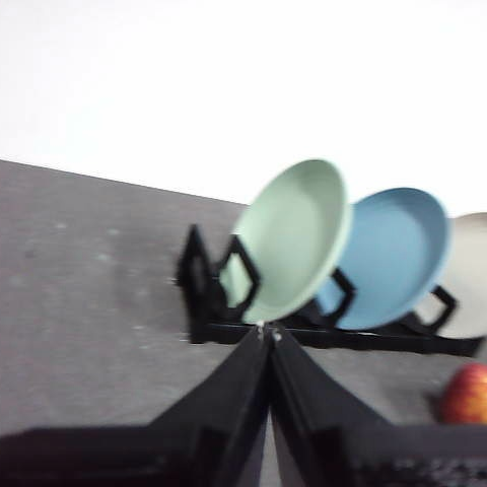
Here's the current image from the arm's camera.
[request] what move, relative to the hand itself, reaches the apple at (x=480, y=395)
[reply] 20.3 centimetres right / 21.9 centimetres down / 25.0 centimetres forward
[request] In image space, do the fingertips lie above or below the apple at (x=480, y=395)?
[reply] above
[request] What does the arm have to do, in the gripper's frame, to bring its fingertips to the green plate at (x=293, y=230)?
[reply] 2.9 centimetres right / 10.0 centimetres down / 38.9 centimetres forward
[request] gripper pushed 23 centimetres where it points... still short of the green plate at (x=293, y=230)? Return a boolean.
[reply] true
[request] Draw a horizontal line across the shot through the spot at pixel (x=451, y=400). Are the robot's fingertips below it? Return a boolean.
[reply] false
